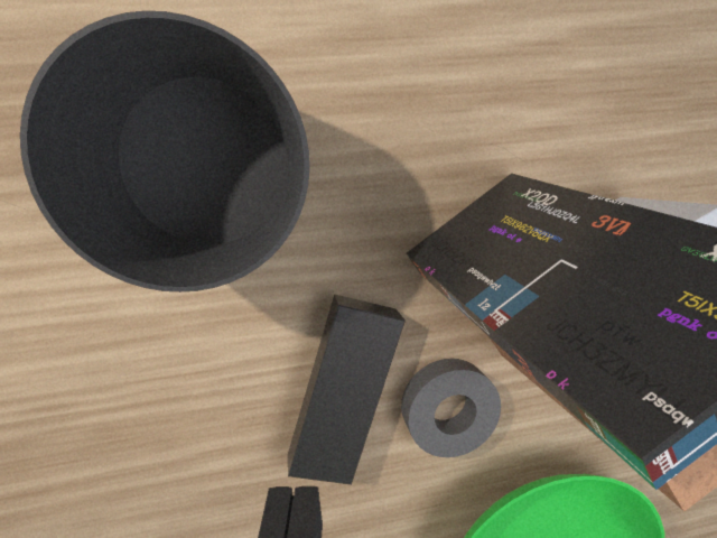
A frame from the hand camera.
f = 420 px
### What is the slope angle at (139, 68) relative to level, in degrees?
85

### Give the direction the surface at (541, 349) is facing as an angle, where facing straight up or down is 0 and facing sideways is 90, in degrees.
80

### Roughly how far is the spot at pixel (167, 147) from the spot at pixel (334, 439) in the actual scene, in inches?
8

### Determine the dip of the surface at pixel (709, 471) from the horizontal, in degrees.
0

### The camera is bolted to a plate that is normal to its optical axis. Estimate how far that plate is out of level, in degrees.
17

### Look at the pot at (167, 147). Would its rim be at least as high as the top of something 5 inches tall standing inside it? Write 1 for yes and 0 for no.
0

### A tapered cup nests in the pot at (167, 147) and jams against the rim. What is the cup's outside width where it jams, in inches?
4

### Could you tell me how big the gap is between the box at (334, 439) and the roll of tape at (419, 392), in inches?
1

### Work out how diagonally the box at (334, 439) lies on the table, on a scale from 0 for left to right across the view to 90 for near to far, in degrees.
73

